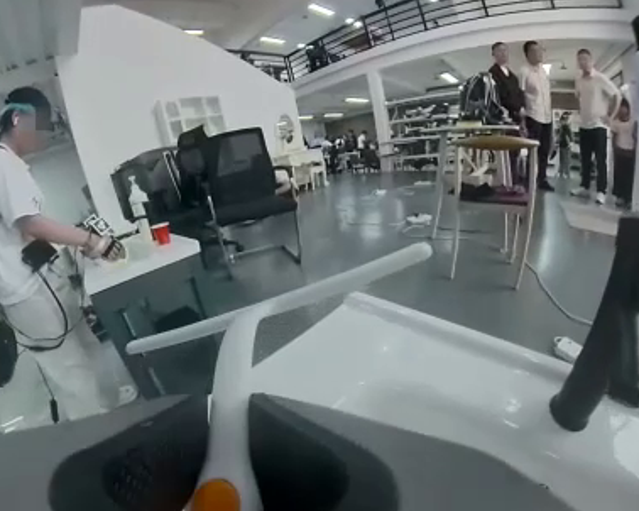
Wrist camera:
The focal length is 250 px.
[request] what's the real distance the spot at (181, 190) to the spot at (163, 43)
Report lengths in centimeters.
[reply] Roughly 263.6 cm.
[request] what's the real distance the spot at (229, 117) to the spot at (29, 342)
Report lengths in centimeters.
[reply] Roughly 395.2 cm.
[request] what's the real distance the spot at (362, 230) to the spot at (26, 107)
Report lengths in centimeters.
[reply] Roughly 230.9 cm.
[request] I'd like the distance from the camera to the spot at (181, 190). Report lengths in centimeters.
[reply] I'd estimate 210.3 cm.
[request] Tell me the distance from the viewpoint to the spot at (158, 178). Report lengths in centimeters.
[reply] It's about 196.1 cm away.
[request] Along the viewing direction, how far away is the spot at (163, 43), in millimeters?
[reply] The camera is 2594 mm from the spot at (163, 43).
